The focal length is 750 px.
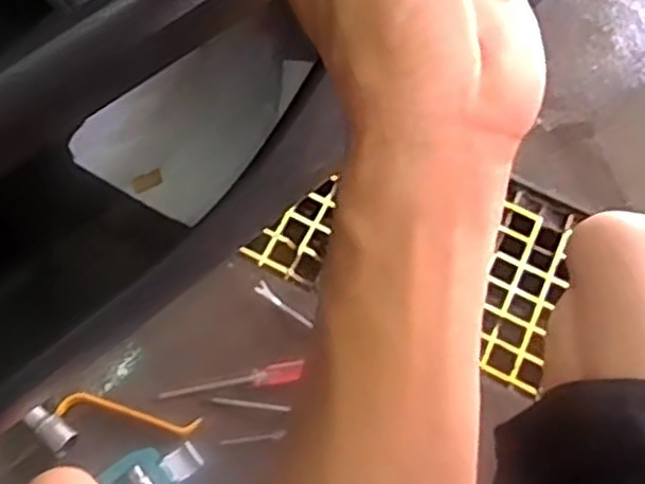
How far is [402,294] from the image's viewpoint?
0.842ft

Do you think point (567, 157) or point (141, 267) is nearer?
point (141, 267)

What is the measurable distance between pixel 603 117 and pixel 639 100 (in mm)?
58

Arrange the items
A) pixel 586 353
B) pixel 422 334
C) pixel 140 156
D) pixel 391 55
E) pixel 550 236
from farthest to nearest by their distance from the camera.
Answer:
pixel 550 236 > pixel 586 353 > pixel 140 156 > pixel 422 334 > pixel 391 55

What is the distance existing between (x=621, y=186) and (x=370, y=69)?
0.98m

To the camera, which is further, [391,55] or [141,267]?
[141,267]

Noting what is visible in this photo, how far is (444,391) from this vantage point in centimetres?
27.5

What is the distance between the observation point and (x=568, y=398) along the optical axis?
59.4 centimetres

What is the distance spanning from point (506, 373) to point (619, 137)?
40.5 cm

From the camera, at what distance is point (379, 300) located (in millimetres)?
259

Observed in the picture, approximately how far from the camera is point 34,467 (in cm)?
82.0

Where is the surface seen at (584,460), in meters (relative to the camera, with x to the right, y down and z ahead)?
(0.193, 0.162, 0.576)

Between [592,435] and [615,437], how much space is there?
1.6 centimetres

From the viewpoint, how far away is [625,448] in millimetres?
575

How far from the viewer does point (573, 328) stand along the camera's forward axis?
0.68 metres

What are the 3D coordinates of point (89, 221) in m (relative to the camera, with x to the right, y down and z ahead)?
(-0.157, -0.014, 0.497)

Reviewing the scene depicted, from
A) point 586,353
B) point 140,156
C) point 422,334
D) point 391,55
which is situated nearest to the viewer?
point 391,55

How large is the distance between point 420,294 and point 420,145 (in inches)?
2.09

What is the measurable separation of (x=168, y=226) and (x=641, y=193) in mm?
828

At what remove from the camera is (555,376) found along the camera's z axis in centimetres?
66.9

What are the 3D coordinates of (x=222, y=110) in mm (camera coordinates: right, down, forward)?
(-72, -95, 536)

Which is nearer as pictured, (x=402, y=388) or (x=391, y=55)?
(x=391, y=55)

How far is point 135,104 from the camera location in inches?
18.58
